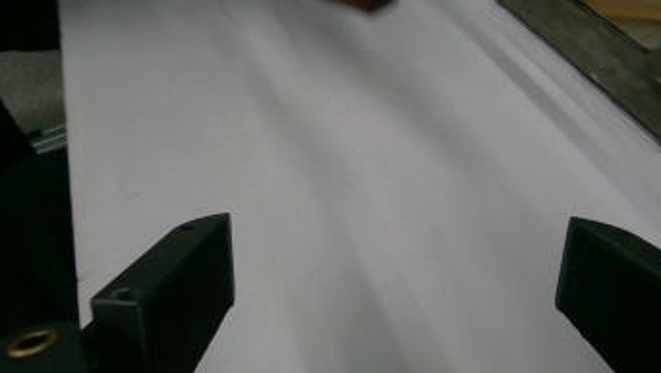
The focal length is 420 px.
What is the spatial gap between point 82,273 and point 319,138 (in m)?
0.124

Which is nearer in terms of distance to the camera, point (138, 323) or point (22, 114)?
point (138, 323)

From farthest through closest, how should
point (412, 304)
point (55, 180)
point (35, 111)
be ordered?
point (35, 111) > point (55, 180) > point (412, 304)

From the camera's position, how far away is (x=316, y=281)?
169mm

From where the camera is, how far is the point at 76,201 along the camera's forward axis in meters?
0.214

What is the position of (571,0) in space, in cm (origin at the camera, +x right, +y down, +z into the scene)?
(11.6, -8.9, 19.9)

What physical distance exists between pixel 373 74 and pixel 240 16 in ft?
0.364

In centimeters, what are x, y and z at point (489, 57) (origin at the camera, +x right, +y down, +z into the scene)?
(8.8, -7.1, 22.9)

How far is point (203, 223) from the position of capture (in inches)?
3.58

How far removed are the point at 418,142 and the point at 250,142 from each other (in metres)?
0.085

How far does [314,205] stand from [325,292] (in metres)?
0.042

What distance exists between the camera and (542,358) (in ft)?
0.453

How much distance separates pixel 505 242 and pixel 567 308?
3.01 inches

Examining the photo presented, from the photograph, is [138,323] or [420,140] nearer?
[138,323]

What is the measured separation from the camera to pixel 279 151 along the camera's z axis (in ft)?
0.697

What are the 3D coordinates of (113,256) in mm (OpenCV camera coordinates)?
(-97, 31, 191)

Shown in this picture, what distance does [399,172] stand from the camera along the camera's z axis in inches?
7.60

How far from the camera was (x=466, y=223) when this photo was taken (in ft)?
0.567

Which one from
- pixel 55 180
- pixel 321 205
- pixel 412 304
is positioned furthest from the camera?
pixel 55 180

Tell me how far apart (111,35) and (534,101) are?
27.1cm

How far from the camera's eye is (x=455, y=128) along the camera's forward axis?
0.203 metres

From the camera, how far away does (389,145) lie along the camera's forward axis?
0.204 meters
